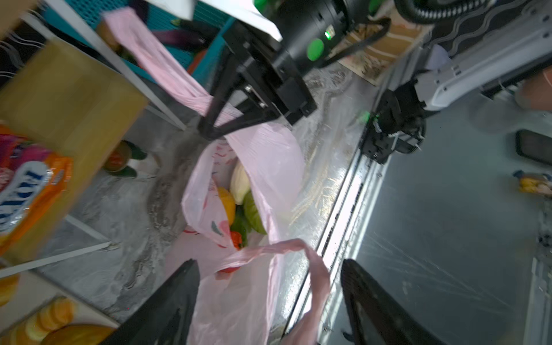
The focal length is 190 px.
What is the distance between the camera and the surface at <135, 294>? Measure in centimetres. 40.2
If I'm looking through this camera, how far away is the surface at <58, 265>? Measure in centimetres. 40.2
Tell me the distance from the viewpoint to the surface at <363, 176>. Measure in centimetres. 49.6
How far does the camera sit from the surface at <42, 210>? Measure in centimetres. 26.7
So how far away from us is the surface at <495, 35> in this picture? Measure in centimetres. 28.3
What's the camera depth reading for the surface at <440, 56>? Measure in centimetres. 55.7
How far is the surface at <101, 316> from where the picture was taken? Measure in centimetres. 38.1
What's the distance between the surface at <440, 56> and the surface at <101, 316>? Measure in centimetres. 101.8
